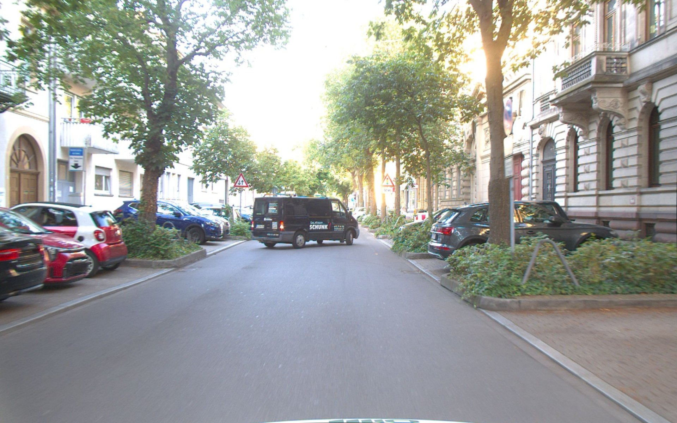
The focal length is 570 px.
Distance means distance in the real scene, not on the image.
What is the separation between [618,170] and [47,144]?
20298 millimetres

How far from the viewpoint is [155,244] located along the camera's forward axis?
1538cm

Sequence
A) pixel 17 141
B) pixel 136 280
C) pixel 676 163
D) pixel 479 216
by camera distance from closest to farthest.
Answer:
pixel 136 280 → pixel 479 216 → pixel 676 163 → pixel 17 141

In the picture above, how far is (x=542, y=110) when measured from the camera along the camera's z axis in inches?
951

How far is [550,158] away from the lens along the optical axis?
2410 centimetres

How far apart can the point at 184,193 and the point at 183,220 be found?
2052 centimetres

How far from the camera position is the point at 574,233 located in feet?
44.1

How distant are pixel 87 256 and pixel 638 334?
9706 mm

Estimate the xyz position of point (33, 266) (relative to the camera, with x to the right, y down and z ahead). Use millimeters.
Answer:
(-4651, 839, 8531)

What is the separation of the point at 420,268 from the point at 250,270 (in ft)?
15.1

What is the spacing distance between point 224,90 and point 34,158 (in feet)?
29.9

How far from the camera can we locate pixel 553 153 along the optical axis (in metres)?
24.3

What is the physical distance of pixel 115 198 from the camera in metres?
28.6

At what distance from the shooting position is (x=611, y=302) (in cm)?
871

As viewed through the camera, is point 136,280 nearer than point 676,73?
Yes

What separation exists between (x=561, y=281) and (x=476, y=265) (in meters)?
1.67

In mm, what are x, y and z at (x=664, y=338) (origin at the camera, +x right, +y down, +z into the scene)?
(3836, 1488, 6811)

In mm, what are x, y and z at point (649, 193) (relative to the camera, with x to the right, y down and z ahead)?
(8701, -404, 16232)

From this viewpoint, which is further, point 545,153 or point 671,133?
point 545,153

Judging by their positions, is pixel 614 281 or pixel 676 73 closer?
pixel 614 281

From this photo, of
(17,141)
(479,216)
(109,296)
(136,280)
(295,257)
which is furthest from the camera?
(17,141)

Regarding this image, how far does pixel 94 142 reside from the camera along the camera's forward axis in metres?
23.0

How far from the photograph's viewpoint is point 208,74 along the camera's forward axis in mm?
17391
